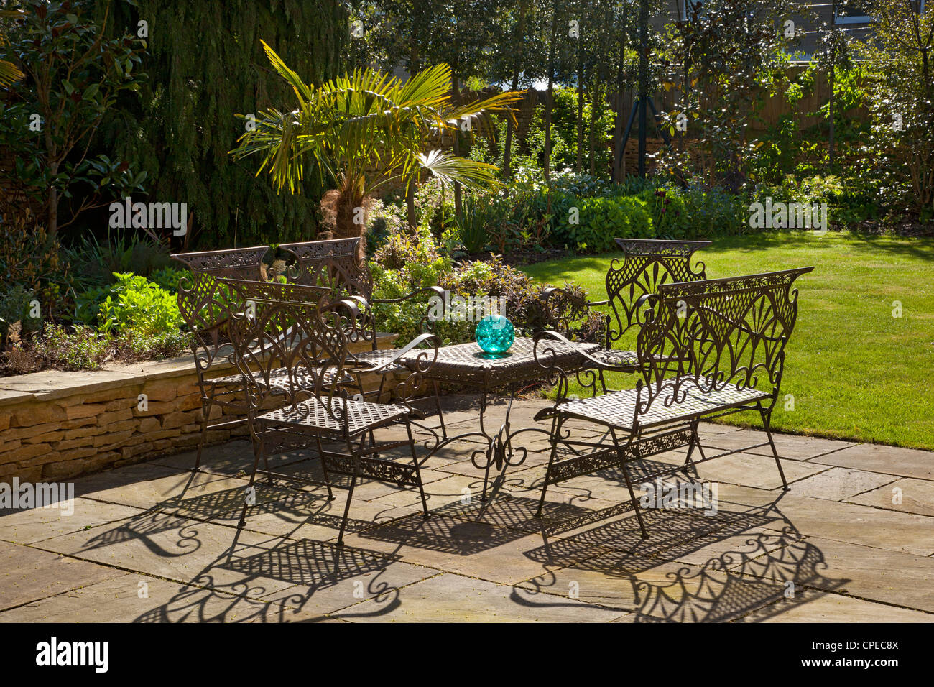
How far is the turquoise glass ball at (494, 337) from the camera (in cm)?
505.5
